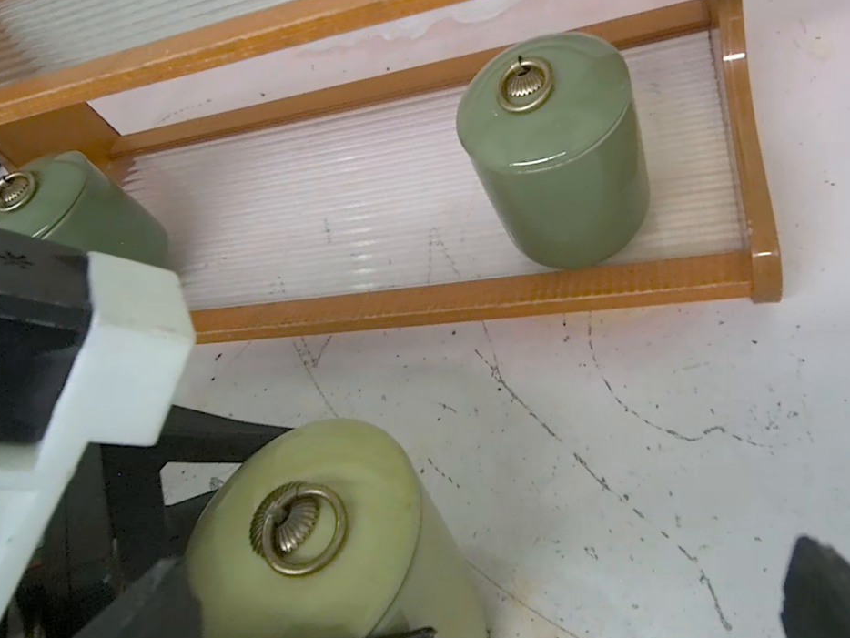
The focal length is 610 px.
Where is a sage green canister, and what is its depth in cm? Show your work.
Position in the image: (547, 105)
Edges: (474, 167), (640, 138)
Size in the image = √((640 - 474)² + (167 - 138)²) = 169 px
True size ≈ 6.9 cm
Depth = focal length · true size / size in the image = 610 · 6.9 / 169 = 24.9 cm
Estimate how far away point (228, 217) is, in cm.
43.8
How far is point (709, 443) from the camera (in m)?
0.252
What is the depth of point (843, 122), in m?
0.314
